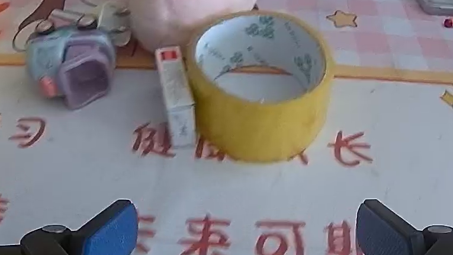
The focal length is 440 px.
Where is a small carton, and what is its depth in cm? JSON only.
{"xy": [177, 96], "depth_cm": 23.5}
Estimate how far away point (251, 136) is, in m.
0.228
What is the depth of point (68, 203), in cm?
21.8
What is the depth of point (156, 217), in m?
0.215
